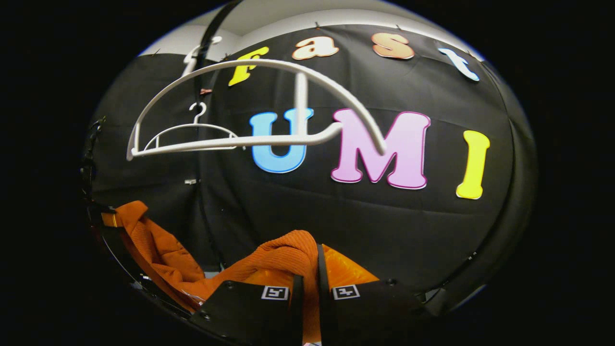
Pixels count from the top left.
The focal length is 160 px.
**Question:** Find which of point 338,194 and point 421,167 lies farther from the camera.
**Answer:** Point 338,194

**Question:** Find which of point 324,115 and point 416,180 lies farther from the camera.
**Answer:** Point 324,115

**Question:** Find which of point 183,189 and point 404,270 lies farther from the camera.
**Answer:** Point 183,189

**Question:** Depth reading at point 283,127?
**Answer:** Around 0.620 metres

